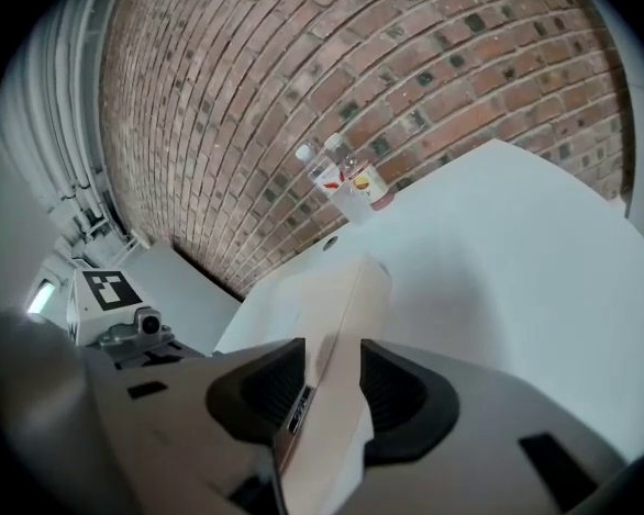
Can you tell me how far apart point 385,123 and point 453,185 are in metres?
0.205

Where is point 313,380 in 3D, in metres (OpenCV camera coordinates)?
(-0.007, 0.095, 0.111)

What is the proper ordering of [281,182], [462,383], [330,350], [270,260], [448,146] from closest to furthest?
[462,383] → [330,350] → [448,146] → [281,182] → [270,260]

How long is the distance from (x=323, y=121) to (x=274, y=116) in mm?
137

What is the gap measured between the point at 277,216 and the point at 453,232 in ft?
1.780

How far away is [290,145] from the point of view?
396 mm

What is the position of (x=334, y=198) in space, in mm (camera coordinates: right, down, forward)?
(29, -137, 370)

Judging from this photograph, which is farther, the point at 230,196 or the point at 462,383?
the point at 230,196

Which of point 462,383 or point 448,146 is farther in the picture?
point 448,146

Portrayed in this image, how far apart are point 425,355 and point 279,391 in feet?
0.257

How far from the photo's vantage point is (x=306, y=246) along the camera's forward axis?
65.1cm

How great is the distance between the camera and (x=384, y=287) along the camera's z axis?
0.629ft

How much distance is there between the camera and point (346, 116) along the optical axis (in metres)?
0.310

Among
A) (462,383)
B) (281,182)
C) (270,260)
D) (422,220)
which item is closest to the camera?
(462,383)

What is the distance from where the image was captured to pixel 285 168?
17.69 inches

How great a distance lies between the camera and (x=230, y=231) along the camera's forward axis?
744mm

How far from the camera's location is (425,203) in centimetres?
26.0

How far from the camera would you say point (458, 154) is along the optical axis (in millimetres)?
274

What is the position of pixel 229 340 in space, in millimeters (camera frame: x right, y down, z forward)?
(-422, 376, 656)

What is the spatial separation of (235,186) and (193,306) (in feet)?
3.125

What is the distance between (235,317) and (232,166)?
759 millimetres

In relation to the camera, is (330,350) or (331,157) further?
(331,157)

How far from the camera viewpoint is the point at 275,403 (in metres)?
0.070
